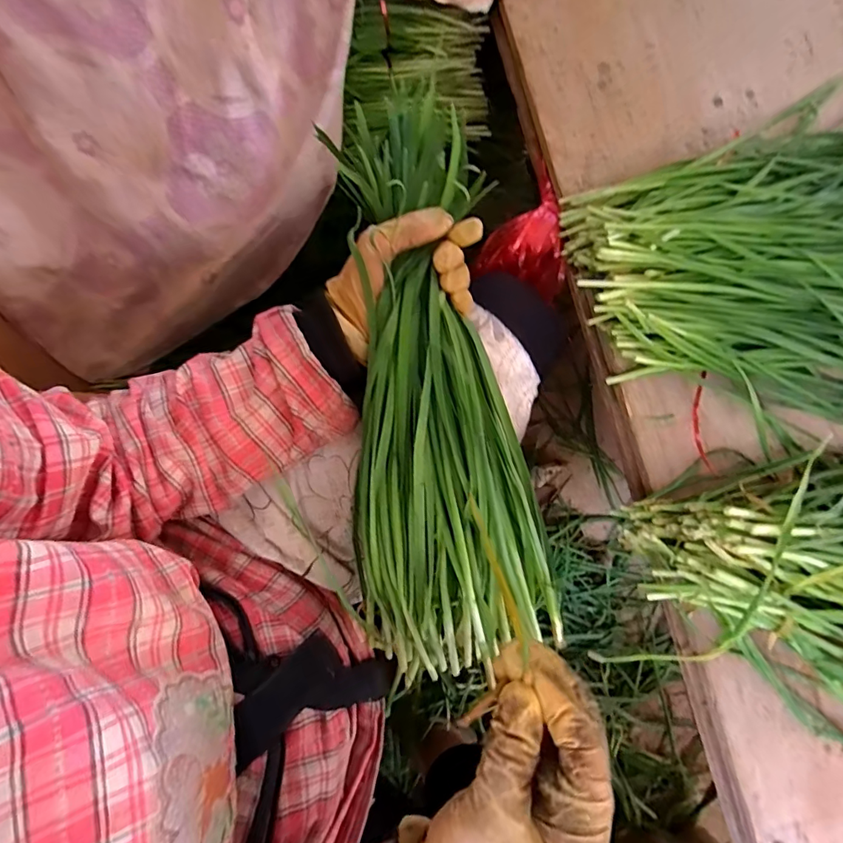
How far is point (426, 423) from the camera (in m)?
0.29
